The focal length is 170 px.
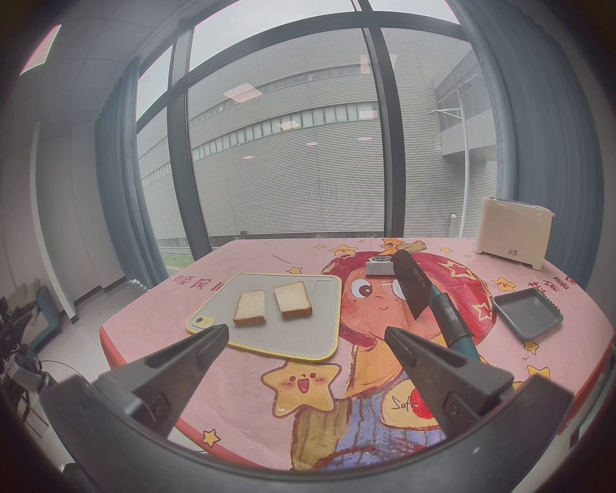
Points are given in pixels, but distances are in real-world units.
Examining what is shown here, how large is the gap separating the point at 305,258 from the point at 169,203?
1598 millimetres

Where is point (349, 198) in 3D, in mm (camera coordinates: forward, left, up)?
(920, -238, 283)

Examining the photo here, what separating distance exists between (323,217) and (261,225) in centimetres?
44.0

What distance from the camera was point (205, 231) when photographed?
129.4cm

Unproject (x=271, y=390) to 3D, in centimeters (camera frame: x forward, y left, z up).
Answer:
(14.1, 3.8, -15.1)

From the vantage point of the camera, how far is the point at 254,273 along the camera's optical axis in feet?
1.283

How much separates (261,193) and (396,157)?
815mm

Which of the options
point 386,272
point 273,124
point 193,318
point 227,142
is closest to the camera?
point 193,318

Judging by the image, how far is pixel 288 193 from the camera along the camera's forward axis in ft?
3.301

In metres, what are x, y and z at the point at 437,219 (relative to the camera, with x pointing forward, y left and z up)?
(0.796, -0.735, 0.159)

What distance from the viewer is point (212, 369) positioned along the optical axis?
16.2 centimetres

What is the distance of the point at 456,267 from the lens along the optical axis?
30.9 cm

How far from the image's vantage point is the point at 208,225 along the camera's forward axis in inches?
50.89

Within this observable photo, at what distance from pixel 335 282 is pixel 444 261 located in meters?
0.292

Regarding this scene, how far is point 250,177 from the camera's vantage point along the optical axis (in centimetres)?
102.9

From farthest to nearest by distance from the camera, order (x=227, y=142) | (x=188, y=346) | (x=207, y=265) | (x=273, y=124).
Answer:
(x=227, y=142) > (x=273, y=124) > (x=207, y=265) > (x=188, y=346)

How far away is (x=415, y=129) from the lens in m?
0.656

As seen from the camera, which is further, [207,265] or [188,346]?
[207,265]

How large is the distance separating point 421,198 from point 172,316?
109.6 cm

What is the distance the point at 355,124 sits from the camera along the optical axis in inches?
29.77

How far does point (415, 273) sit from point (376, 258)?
6.91 inches

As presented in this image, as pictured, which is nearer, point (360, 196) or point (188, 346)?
point (188, 346)

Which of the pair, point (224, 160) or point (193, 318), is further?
point (224, 160)
